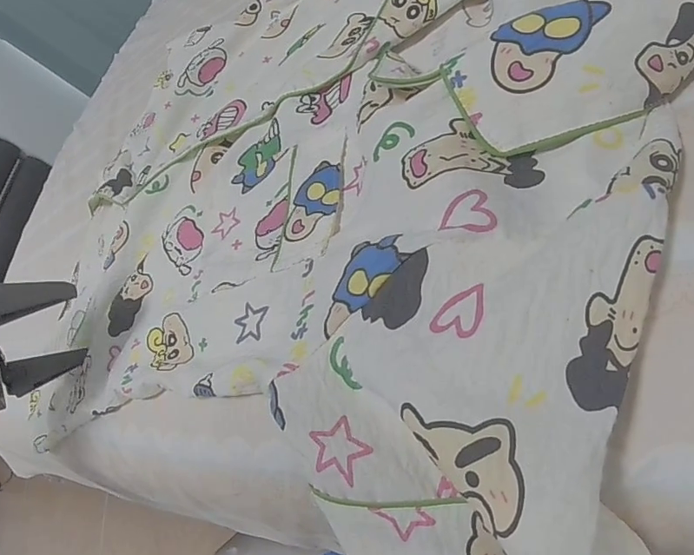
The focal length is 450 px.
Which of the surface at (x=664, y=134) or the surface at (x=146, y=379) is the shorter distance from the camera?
surface at (x=664, y=134)

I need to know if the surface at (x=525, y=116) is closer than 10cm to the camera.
no

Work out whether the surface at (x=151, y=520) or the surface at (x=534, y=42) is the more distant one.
surface at (x=151, y=520)

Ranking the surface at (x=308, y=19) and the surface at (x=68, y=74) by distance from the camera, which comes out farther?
surface at (x=68, y=74)

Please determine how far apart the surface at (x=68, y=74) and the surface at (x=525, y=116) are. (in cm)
281.2

